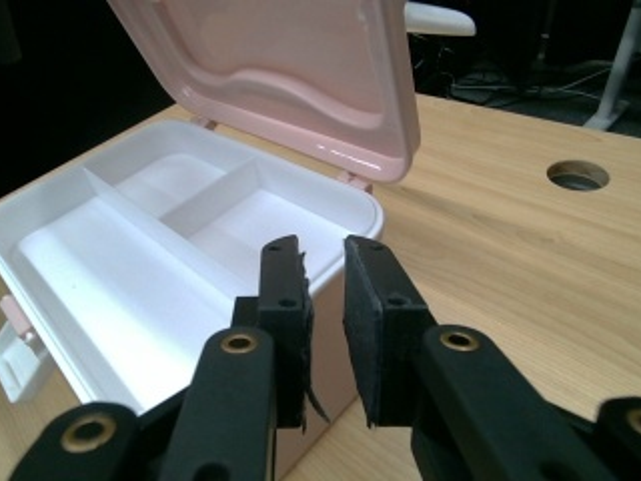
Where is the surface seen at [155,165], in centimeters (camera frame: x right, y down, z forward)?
(-12.8, -5.8, 32.6)

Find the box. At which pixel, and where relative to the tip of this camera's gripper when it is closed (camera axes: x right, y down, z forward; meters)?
[113,261], offset (-0.126, 0.004, 0.141)

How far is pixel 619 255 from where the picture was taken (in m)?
0.344

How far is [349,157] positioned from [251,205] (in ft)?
0.234

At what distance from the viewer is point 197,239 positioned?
25.8cm

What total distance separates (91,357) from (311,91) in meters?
0.182

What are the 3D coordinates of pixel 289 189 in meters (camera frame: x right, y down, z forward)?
(-0.020, -0.031, 0.265)

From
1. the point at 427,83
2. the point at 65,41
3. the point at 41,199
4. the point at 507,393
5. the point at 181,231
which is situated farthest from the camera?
the point at 427,83

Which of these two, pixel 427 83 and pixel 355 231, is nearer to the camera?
pixel 355 231

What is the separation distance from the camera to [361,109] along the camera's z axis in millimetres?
229

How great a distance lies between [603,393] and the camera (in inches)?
10.63

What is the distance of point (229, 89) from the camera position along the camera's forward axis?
0.989 ft

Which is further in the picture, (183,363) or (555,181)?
(555,181)

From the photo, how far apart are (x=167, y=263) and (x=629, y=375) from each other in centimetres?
28.5

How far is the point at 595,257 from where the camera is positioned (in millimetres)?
346

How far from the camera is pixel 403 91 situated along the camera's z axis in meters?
0.200

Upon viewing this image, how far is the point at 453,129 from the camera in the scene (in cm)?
50.8

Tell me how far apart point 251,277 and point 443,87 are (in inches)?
72.72
